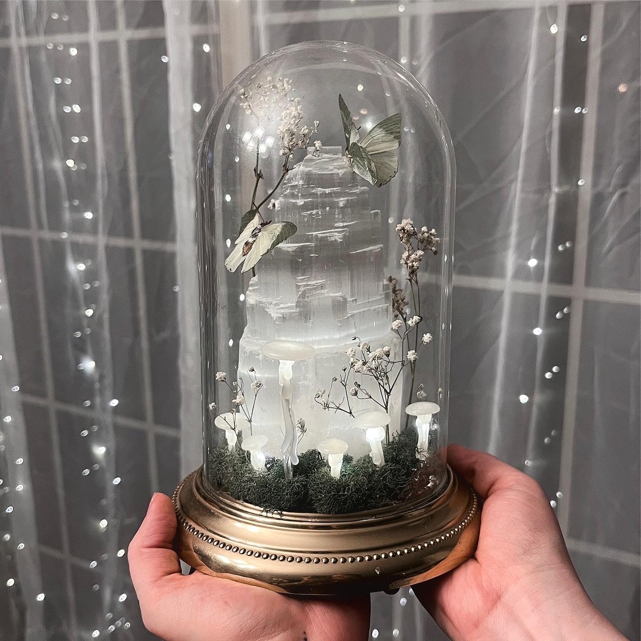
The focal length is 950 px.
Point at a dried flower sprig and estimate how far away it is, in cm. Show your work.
Pixel: (400, 326)
Edge pixels: (352, 415), (431, 230)
Apparent size = sqrt((431 - 352)**2 + (415 - 230)**2) = 201 px
Physical size ~ 11.1 cm
Distance from the camera = focal length * physical size / apparent size = 950 * 11.1 / 201 = 52.5 cm
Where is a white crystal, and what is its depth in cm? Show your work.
Pixel: (320, 301)
Edge pixels: (307, 447), (330, 147)
Apparent size = sqrt((330 - 307)**2 + (447 - 147)**2) = 301 px
Physical size ~ 16.3 cm
Distance from the camera = focal length * physical size / apparent size = 950 * 16.3 / 301 = 51.4 cm
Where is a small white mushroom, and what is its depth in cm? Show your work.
Pixel: (285, 383)
Edge pixels: (287, 340), (290, 477)
Apparent size = sqrt((290 - 287)**2 + (477 - 340)**2) = 137 px
Physical size ~ 7.4 cm
Distance from the camera = focal length * physical size / apparent size = 950 * 7.4 / 137 = 51.3 cm
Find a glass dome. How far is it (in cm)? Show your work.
Pixel: (326, 282)
Edge pixels: (326, 42), (326, 513)
Apparent size = 513 - 42 = 471 px
Physical size ~ 26.1 cm
Distance from the camera = focal length * physical size / apparent size = 950 * 26.1 / 471 = 52.6 cm
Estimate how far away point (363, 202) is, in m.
0.517
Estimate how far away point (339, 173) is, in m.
0.513
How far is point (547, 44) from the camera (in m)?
0.623
